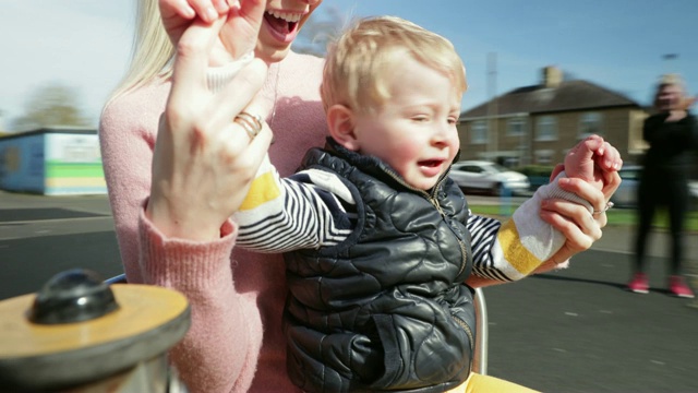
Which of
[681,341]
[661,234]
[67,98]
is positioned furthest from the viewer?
[67,98]

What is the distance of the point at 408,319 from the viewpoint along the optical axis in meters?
1.14

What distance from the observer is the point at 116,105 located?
117 centimetres

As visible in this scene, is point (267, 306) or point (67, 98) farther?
point (67, 98)

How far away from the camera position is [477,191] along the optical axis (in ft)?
90.2

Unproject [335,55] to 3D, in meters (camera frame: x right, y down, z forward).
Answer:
(-0.03, -0.28, 1.31)

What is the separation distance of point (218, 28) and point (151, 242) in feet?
0.88

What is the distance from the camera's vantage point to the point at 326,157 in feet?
4.08

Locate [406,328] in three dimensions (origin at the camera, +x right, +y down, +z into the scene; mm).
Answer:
(98, 226, 1127)

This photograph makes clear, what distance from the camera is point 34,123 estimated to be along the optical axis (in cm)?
3359

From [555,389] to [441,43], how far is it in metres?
3.10

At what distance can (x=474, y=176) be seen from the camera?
27453 mm

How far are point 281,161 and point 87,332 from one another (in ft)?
3.09

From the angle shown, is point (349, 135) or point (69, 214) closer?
point (349, 135)

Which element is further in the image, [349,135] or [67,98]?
[67,98]

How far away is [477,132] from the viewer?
157 ft

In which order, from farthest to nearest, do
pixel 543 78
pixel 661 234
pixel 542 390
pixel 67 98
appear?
pixel 543 78, pixel 67 98, pixel 661 234, pixel 542 390

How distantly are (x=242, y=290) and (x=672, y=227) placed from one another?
5.67 metres

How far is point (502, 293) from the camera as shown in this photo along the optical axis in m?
6.34

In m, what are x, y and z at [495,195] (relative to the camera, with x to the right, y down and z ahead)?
(5.97, -0.02, 26.73)

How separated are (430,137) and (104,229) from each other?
11736 mm

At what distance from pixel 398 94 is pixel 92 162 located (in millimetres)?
25113

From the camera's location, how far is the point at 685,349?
4594mm
